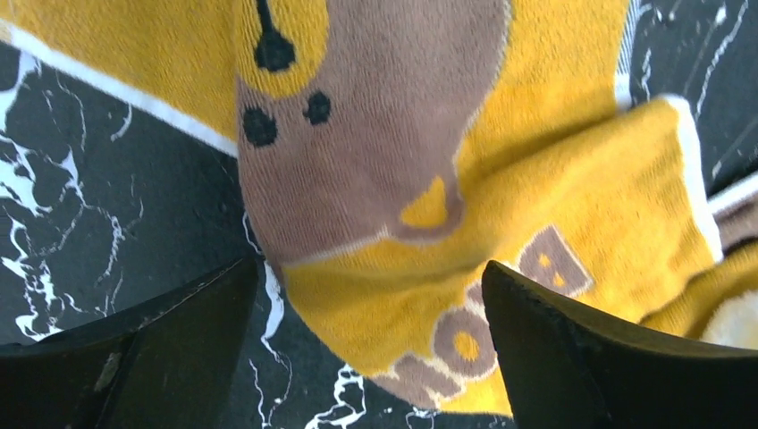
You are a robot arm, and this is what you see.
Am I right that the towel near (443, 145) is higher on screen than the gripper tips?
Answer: yes
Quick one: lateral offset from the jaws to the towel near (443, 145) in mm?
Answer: 28 to the right
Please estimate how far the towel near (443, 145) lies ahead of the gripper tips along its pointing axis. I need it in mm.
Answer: 32
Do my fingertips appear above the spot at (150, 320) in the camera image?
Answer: yes
